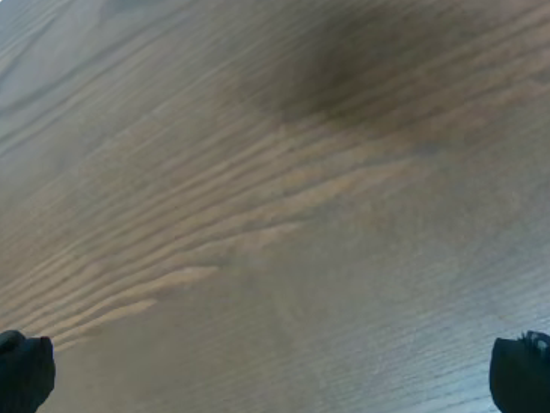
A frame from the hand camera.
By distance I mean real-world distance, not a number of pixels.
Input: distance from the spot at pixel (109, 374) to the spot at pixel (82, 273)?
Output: ~8.5 centimeters.
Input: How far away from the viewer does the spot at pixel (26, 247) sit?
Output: ~44.3 centimeters.
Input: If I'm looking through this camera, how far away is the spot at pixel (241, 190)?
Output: ~35.5 centimeters.
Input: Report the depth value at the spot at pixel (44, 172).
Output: ~44.0 centimeters.
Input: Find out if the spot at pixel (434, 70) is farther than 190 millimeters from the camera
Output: Yes.
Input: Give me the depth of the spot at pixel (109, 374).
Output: ~39.3 centimeters.
